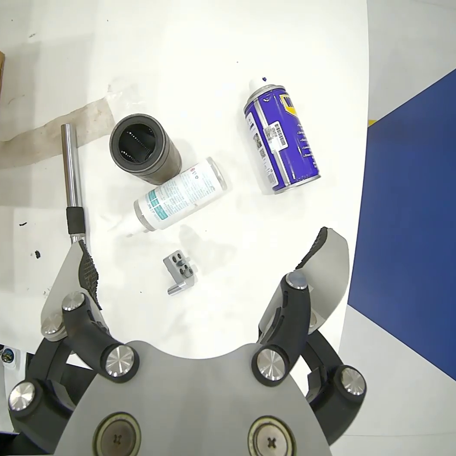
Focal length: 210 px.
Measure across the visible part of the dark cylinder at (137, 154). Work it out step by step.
Physical size ≈ 5.0 cm
Edge pixels: (119, 166), (167, 135)
Size in the image = √((167 − 119)² + (166 − 135)²) = 57 px
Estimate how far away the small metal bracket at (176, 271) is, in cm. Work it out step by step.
Physical size ≈ 4.0 cm
Edge pixels: (169, 254), (183, 288)
Size in the image = √((183 − 169)² + (288 − 254)²) = 37 px
Depth = focal length × physical size ÷ size in the image = 210 × 4.0 ÷ 37 = 22.7 cm
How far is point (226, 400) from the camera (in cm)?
5.1
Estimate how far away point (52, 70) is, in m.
0.261
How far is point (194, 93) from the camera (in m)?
0.239
